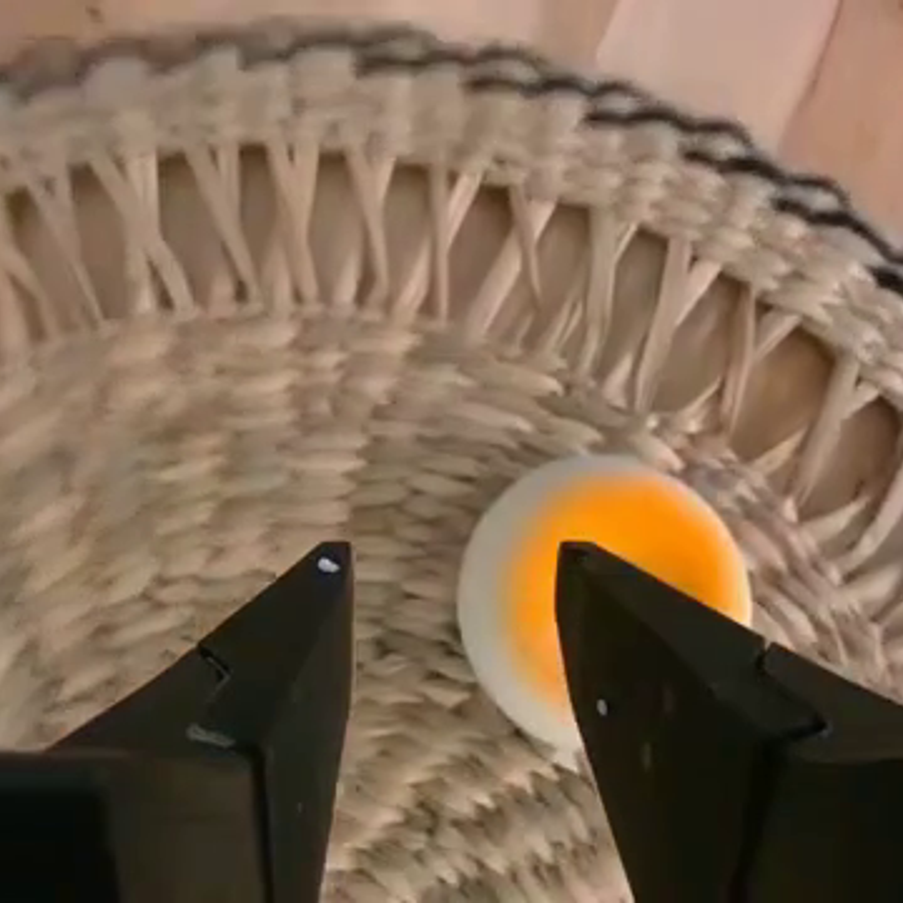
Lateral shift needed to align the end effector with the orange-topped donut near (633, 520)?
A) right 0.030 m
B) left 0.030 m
A

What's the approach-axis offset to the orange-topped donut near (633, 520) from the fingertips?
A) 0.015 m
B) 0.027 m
B

